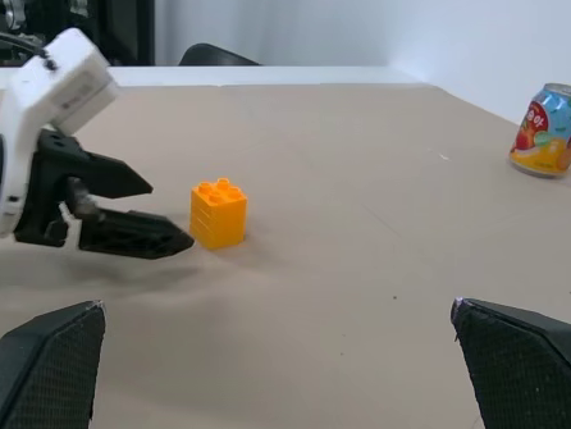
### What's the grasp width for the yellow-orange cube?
0.039 m

